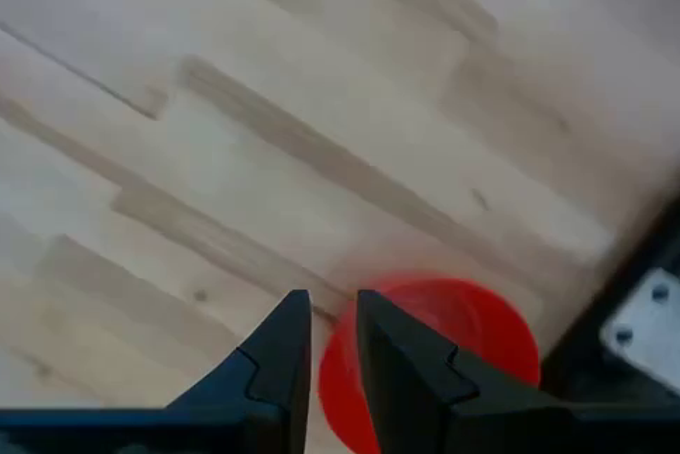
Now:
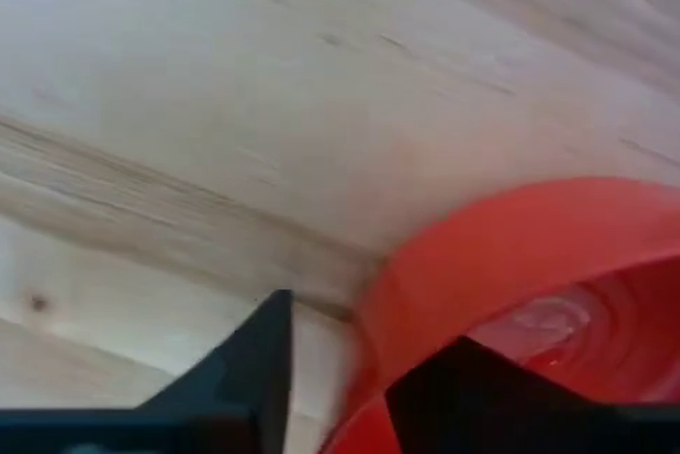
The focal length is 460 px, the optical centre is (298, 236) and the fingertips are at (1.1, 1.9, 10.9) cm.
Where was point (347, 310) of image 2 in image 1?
[332, 316]
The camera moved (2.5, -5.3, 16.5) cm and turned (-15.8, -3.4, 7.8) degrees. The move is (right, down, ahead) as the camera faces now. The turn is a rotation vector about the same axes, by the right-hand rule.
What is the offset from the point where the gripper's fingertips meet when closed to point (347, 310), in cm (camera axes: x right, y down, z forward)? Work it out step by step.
Same point in image 1: (332, 316)
Lens distortion: small
Corrected for the turn = (332, 316) rotated by (15.8, 3.4, -7.8) degrees = (361, 181)
Parallax in y = 181 - 310 = -129 px
Pixels from centre = 181 - 236 = -55 px
Depth = (focal length · move down - pixels from centre · move ahead) / parallax = (460 · (-5.3) - (-55) · 16.5) / (-129) = (-2438 - (-907.5)) / (-129) = -1530.5 / (-129) = 11.9 cm
Right of the camera = (x - centre x) · depth / focal length = (347 - 298) · 11.9 / 460 = 1.3 cm
Down from the camera = (y - centre y) · depth / focal length = (310 - 236) · 11.9 / 460 = 1.9 cm
Offset = (right, down, depth) - fingertips = (1.3, 1.9, 11.9) - (1.1, 1.9, 10.9) = (0.2, 0.0, 1.0) cm
Between the fingers? maybe
